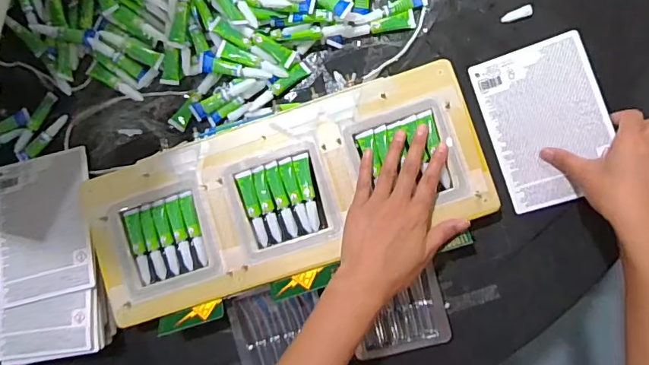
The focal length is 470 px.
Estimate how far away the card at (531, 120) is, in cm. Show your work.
Edges: (521, 48), (574, 199)
Physical size ≈ 17.1 cm
Size in pixels = sqrt((574 - 521)^2 + (199 - 48)^2) = 160 px
Distance from the camera = focal length * physical size / size in pixels = 470 * 17.1 / 160 = 50.2 cm
